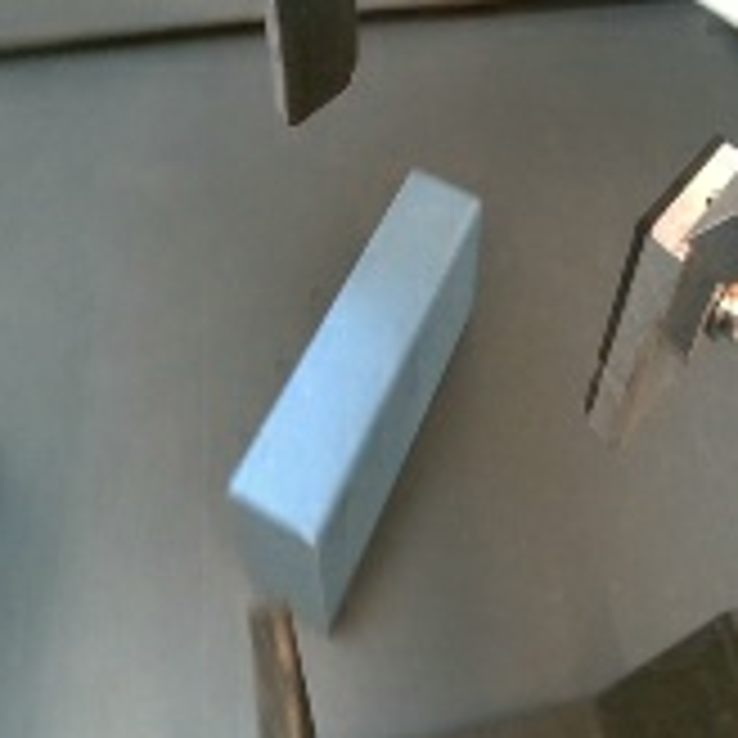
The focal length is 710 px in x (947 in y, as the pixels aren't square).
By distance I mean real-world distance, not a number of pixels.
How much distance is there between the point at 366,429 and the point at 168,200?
0.142 m

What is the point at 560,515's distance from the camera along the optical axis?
20.8 centimetres

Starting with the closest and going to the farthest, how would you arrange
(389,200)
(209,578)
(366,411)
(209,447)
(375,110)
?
(366,411) < (209,578) < (209,447) < (389,200) < (375,110)

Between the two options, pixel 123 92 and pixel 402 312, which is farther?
pixel 123 92

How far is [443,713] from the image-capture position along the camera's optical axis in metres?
0.183

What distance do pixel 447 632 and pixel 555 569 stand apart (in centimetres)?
3.5

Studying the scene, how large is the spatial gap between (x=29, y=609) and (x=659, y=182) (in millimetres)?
249

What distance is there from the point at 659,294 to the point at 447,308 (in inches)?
4.39

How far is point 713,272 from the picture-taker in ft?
0.332

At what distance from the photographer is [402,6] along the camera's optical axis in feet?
1.084

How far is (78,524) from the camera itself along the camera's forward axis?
212 mm

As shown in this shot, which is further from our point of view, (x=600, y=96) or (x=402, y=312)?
(x=600, y=96)

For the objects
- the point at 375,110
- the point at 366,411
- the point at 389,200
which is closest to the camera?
the point at 366,411

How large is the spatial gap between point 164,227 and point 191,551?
0.106 meters

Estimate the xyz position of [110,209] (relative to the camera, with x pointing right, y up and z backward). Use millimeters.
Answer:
(-100, 47, -278)

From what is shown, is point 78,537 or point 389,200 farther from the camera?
point 389,200

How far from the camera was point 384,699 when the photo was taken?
18.5 cm

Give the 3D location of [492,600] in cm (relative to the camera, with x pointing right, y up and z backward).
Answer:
(3.5, -4.9, -19.7)

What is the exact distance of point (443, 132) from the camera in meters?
0.296

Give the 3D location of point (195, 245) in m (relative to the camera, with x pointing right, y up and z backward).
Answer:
(-0.064, 0.035, -0.267)

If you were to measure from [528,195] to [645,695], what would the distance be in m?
0.156

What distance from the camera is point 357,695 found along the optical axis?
0.186m

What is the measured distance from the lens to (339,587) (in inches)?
7.53
